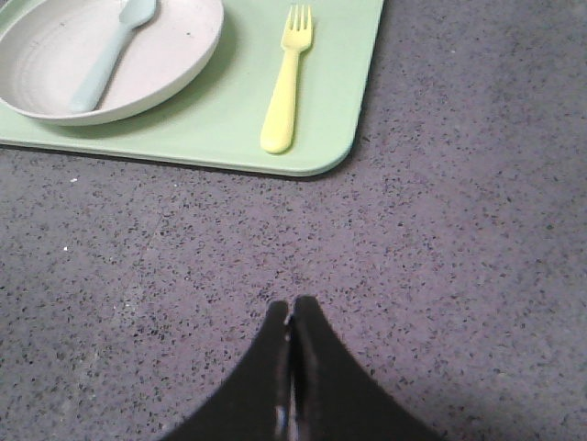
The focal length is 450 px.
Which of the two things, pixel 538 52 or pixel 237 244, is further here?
pixel 538 52

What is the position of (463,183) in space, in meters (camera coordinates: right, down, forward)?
(0.108, -0.017, 0.284)

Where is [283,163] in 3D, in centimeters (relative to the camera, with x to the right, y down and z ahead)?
(-0.5, -3.0, 29.8)

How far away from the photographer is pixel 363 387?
2.91 inches

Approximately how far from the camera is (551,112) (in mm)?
309

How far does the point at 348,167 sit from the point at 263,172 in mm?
57

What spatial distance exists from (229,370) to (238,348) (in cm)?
1.2

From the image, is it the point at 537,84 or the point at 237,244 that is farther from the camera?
the point at 537,84

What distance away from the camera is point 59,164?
13.24 inches

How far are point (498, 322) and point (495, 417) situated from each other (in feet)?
0.151

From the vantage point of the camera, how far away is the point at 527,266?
24.8 centimetres

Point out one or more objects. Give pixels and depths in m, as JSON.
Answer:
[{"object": "yellow fork", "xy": [286, 83], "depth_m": 0.344}, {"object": "pale blue-grey spoon", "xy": [111, 50], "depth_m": 0.386}, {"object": "pale pink-cream plate", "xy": [173, 56], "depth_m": 0.384}, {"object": "light-green tray", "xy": [219, 129], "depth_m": 0.336}]

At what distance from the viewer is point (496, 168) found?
288 millimetres

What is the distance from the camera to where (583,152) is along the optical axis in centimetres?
28.6

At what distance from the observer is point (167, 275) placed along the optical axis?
0.272 m

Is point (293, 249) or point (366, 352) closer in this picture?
point (366, 352)

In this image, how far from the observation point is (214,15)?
15.21 inches

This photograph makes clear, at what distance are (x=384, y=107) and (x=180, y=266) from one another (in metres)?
0.184
